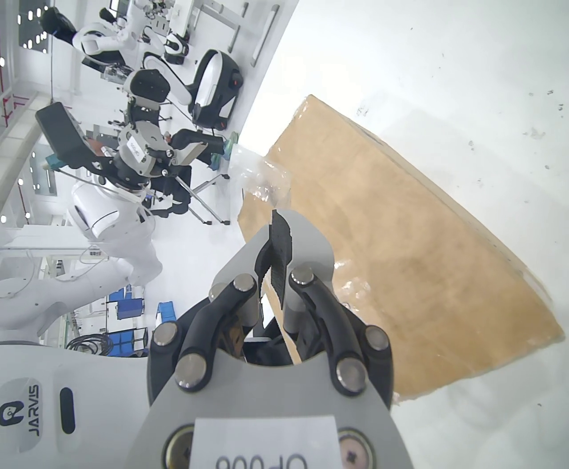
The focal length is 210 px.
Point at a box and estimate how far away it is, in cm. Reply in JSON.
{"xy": [400, 275], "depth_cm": 16.7}
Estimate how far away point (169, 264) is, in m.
3.922
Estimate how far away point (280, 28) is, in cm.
155.8
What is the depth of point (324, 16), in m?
0.446
